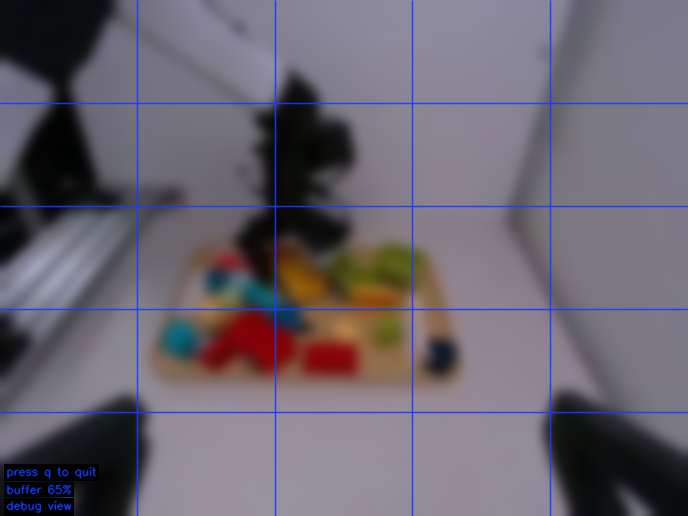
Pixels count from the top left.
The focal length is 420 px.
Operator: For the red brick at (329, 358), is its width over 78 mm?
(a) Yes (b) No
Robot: (b) No
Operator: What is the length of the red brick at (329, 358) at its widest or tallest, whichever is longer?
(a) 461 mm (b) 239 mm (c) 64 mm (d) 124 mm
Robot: (c) 64 mm
